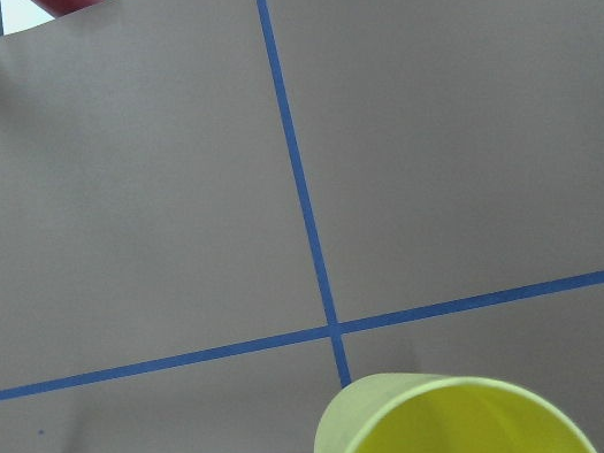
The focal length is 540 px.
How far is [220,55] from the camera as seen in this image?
0.546 metres

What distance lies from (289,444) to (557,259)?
11.14 inches

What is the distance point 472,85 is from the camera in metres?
0.487

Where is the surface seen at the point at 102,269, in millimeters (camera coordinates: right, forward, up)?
(-205, 548, -44)

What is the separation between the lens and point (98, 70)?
576 millimetres

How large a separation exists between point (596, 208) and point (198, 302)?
1.195ft

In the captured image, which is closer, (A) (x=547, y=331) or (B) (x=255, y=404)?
(A) (x=547, y=331)

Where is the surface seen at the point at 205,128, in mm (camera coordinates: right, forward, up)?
(-99, 541, 100)

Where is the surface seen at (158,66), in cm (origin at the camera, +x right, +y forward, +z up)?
(-15.3, 56.0, 17.1)

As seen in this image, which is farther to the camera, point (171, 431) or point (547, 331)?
point (171, 431)

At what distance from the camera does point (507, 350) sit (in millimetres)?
456

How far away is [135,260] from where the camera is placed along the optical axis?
54.1cm

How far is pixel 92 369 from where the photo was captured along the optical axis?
538 millimetres

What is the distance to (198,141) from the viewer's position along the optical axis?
54.1 cm

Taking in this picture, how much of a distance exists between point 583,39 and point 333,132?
23.3cm

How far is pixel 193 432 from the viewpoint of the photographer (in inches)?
19.97

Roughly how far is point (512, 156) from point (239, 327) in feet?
0.956

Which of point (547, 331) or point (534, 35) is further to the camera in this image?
point (534, 35)

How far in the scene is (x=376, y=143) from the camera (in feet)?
1.641

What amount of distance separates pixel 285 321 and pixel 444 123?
23.3cm

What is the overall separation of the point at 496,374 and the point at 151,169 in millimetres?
378

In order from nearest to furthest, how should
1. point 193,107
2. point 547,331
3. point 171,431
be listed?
1. point 547,331
2. point 171,431
3. point 193,107

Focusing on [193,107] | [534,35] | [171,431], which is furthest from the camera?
[193,107]
